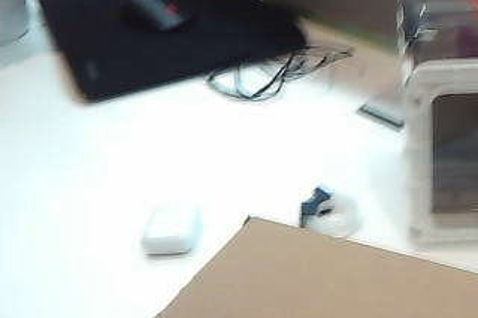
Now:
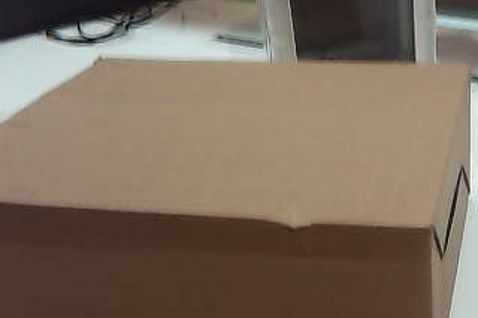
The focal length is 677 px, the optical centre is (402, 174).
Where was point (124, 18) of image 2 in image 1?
[279, 72]
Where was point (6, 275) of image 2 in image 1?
out of view
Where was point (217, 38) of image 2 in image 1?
[361, 110]
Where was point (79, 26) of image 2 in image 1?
[239, 76]
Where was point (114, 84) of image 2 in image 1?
[256, 269]
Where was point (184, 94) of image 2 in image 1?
[317, 302]
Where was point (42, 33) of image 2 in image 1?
[204, 80]
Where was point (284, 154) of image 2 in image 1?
out of view
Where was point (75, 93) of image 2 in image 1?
[222, 277]
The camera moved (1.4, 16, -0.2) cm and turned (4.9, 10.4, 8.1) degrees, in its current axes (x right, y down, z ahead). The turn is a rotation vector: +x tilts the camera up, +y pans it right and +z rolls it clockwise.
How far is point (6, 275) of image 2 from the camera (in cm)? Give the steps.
Match in image 1: out of view, so can't triangulate
Estimated depth: about 29.4 cm
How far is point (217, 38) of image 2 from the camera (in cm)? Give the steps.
Match in image 1: (361, 110)
Lens distortion: small
Without the rotation = (361, 110) rotated by (-4.9, -10.4, -8.1) degrees = (231, 182)
Disparity in y = 182 - 38 = 144 px
Pixels from centre = 182 - 174 = 8 px
Depth = (focal length * move down - pixels from centre * move ahead) / disparity = (677 * 16 - 8 * (-0.2)) / 144 = (10832 - (-1.6)) / 144 = 10833.6 / 144 = 75.2 cm
